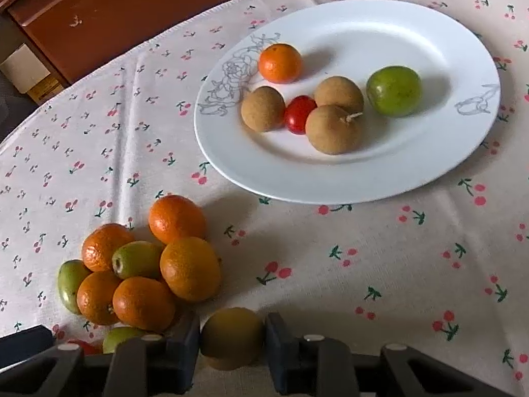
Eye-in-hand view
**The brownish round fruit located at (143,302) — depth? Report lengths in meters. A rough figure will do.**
0.18 m, roughly.

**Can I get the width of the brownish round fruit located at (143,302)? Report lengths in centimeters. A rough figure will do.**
Just about 3 cm.

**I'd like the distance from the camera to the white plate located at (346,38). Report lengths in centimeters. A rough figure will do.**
Somewhere near 25 cm.

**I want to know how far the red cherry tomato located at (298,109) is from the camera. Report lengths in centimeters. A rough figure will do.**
Roughly 21 cm.

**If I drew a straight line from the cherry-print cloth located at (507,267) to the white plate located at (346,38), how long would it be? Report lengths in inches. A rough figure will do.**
About 8 in apart.

